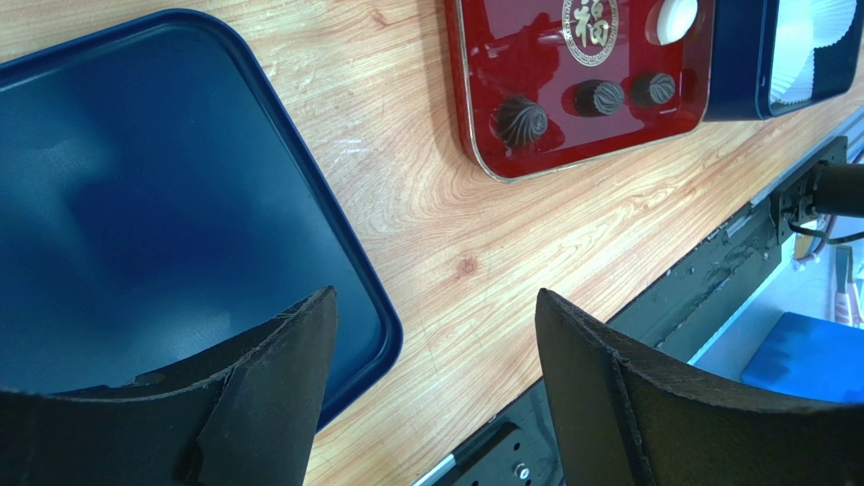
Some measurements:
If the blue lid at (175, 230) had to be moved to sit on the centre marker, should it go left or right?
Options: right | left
right
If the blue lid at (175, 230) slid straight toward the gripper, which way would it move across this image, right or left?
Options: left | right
right
